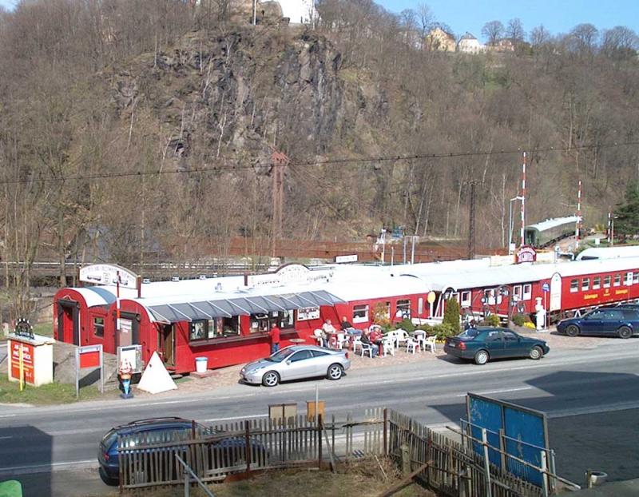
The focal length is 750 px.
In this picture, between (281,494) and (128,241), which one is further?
(128,241)

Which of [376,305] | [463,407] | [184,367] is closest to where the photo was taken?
[463,407]

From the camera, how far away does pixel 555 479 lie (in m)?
10.8

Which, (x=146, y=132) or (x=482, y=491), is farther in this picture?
(x=146, y=132)

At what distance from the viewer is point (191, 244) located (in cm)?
5228

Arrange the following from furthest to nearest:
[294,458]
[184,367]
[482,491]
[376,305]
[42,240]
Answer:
[42,240] > [376,305] > [184,367] > [294,458] > [482,491]

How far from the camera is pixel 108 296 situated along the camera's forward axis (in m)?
28.9

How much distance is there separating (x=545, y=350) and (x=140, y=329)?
15152 mm

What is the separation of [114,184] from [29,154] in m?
7.63

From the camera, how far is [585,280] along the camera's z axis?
4388 cm

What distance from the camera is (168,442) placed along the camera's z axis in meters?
13.6

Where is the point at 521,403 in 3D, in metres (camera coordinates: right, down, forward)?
(5.72, 4.41, 21.36)

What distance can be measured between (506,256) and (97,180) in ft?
88.9

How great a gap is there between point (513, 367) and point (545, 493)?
1666 centimetres

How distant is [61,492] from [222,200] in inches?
1860

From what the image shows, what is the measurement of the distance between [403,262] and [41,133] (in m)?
27.3

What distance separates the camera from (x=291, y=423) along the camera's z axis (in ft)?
47.8

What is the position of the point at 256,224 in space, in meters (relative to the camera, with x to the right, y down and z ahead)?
(-5.77, -2.17, 69.31)

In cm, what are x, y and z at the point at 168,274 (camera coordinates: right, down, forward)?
(-983, 169, 4888)

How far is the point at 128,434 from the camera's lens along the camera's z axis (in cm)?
1386

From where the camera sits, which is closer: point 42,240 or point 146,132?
point 42,240

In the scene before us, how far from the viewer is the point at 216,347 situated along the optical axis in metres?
27.2

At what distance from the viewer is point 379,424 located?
49.8 feet
